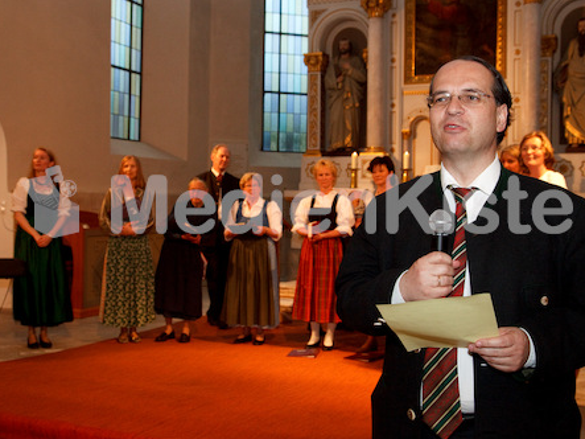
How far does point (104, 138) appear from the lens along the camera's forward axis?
34.0ft

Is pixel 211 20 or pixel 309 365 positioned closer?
pixel 309 365

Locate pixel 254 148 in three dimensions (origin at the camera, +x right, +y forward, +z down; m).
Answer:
(-0.71, 13.12, -1.31)

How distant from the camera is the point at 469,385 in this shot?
1.57 m

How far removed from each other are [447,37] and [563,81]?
1.81 meters

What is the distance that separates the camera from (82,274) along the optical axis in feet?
27.2

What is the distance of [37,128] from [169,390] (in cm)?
553

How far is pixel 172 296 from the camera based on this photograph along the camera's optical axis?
21.6ft

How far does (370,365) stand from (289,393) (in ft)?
3.80

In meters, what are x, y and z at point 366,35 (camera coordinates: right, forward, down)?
(1.21, 11.55, -3.03)

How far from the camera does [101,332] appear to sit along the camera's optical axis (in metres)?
7.26

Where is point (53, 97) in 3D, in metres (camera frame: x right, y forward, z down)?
(-3.18, 9.40, -1.63)

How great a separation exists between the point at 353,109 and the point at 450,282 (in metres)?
10.0

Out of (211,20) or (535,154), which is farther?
(211,20)

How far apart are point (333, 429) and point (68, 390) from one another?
1890 mm

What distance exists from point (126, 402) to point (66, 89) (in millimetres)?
6229

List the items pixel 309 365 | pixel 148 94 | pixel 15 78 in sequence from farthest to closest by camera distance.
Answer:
pixel 148 94, pixel 15 78, pixel 309 365

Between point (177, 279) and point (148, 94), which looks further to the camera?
point (148, 94)

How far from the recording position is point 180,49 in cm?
1213

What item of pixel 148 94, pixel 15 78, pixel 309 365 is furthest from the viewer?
pixel 148 94

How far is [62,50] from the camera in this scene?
9.52 metres

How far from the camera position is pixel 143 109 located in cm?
1194

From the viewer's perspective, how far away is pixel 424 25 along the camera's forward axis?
35.3ft
